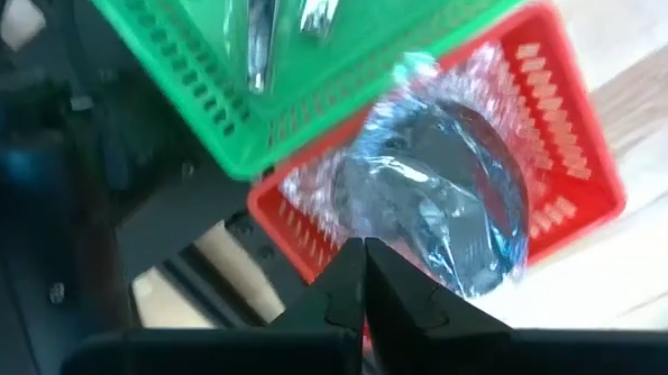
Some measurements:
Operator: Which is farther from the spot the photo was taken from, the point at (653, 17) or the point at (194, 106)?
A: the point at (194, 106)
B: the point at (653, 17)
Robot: B
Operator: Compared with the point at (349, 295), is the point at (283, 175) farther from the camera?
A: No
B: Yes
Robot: B
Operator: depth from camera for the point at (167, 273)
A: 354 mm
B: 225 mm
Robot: B
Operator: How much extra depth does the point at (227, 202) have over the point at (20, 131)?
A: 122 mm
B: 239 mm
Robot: A
